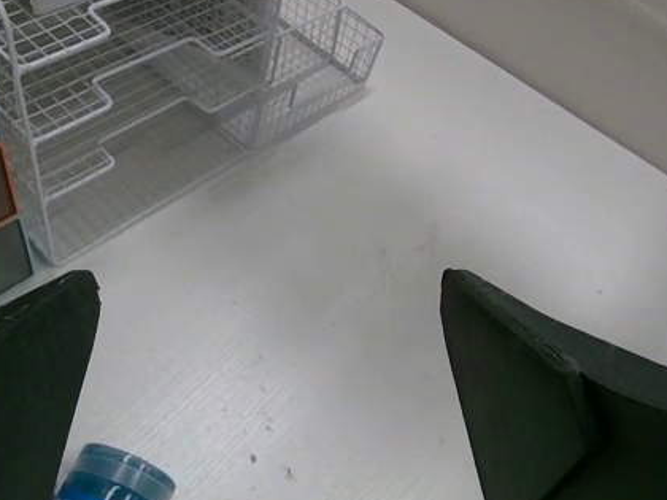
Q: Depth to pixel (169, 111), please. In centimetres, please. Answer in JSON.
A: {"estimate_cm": 61.6}
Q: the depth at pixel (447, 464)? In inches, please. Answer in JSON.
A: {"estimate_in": 18.7}
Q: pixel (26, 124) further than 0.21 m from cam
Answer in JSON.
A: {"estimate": true}
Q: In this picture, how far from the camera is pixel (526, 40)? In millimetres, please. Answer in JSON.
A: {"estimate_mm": 748}
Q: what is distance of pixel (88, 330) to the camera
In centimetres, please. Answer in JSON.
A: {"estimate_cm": 14.2}
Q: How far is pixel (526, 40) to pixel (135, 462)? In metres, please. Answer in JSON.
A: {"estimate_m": 0.639}
